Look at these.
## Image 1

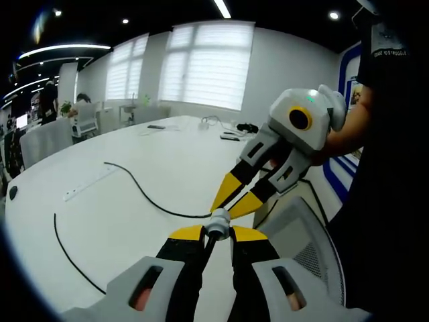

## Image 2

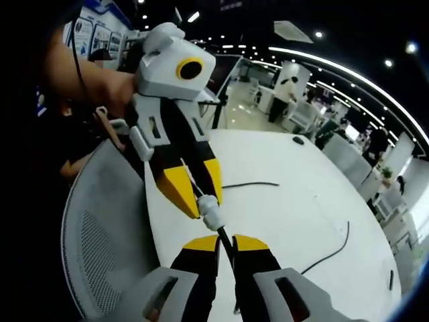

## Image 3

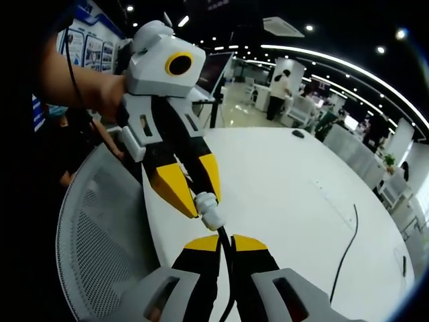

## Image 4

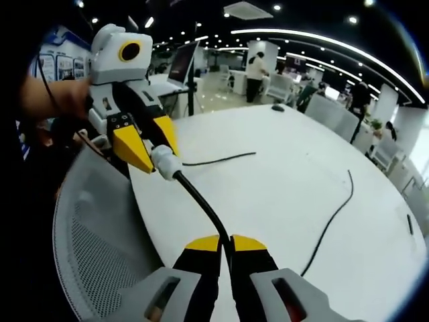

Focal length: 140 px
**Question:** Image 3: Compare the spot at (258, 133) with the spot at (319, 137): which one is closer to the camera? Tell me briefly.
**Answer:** Should be the spot at (258, 133).

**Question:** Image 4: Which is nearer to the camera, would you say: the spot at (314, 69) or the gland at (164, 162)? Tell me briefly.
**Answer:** The gland at (164, 162) is closest.

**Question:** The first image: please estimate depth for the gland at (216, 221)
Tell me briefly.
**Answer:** The camera is 0.11 meters from the gland at (216, 221).

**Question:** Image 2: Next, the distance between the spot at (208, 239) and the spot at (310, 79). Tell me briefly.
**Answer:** Roughly 7.38 meters in a straight line.

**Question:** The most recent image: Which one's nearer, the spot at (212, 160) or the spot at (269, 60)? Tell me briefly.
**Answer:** The spot at (212, 160) is closer.

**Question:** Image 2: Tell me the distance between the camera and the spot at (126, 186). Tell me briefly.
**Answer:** 0.28 meters or so.

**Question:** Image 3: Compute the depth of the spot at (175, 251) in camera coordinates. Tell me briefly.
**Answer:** 0.25 meters.

